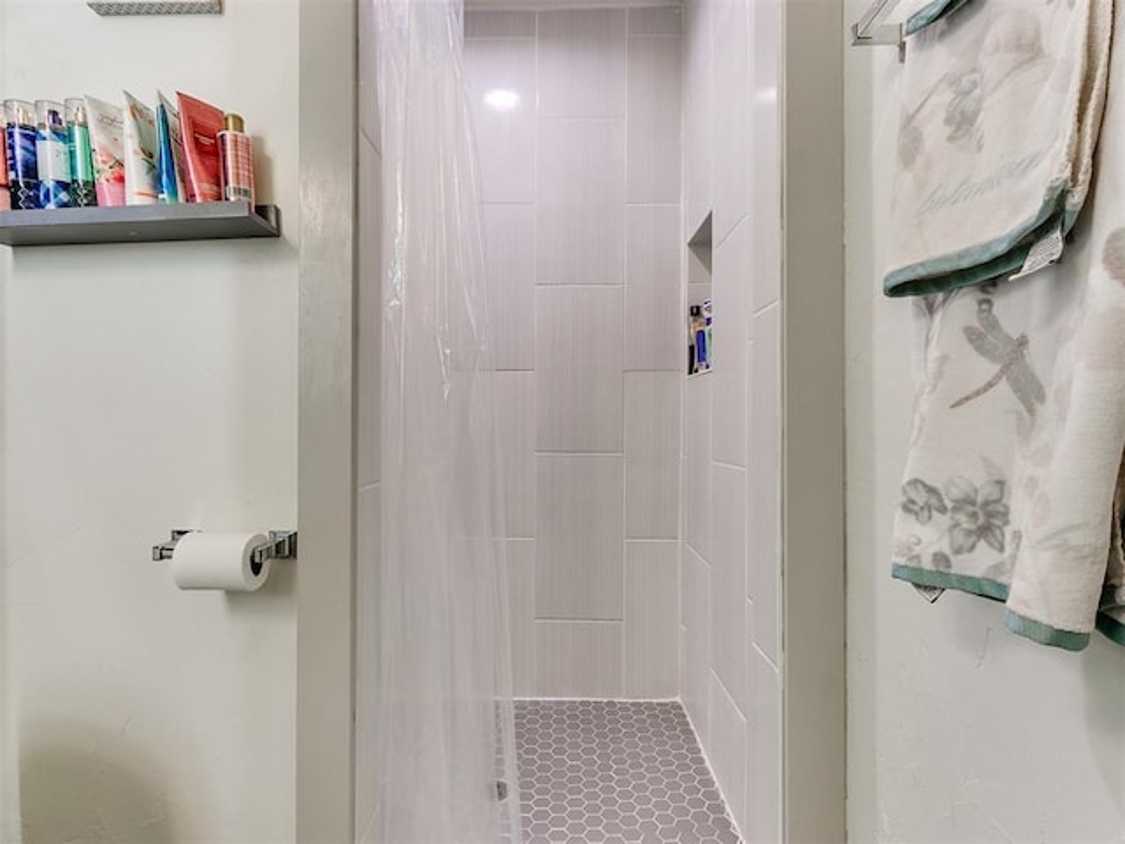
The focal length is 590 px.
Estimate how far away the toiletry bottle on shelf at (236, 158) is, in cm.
83.1
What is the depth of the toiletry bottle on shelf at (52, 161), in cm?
84.6
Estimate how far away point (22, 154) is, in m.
0.84
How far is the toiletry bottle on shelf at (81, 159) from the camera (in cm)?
85.6
